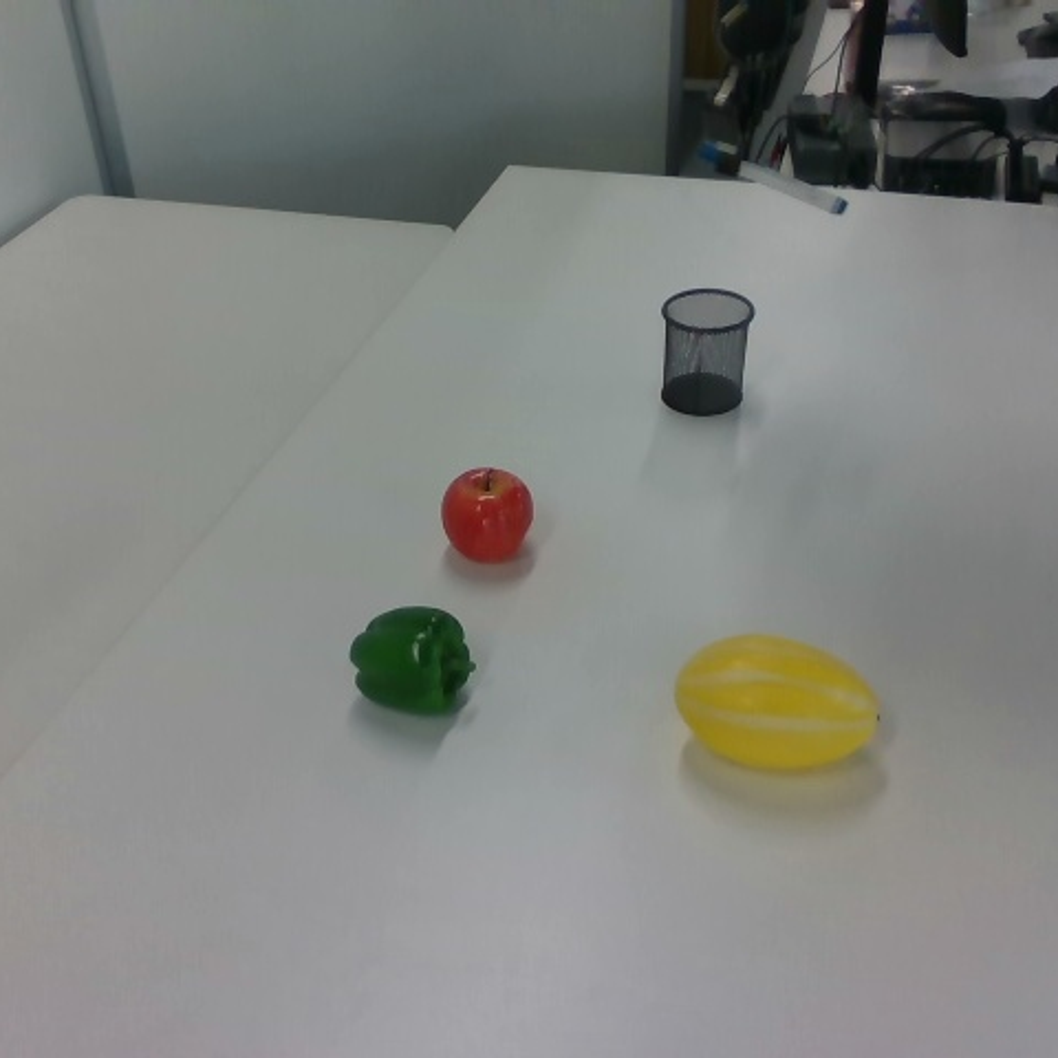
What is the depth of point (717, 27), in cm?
112.3
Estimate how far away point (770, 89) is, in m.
1.175
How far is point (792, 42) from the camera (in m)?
1.111
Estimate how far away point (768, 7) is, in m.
1.081
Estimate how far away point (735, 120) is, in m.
1.142
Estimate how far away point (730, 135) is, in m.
1.160
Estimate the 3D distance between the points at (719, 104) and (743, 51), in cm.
4.5
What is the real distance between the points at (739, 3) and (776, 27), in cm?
3.6
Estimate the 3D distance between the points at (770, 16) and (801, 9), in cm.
2.9
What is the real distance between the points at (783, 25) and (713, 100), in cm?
7.9
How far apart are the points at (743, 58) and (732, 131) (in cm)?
6.1
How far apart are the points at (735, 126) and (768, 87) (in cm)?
5.6
